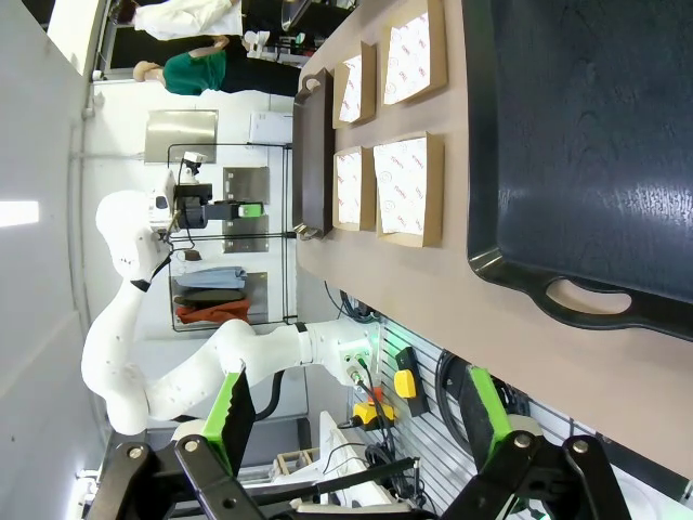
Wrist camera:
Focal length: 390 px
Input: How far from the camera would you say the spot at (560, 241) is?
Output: Roughly 0.308m from the viewpoint.
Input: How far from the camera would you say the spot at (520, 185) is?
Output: Roughly 0.347m from the viewpoint.
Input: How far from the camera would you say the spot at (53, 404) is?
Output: Roughly 2.412m from the viewpoint.
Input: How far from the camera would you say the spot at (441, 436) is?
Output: Roughly 0.735m from the viewpoint.
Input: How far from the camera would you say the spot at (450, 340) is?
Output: Roughly 0.469m from the viewpoint.
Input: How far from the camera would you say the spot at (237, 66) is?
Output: Roughly 2.415m from the viewpoint.
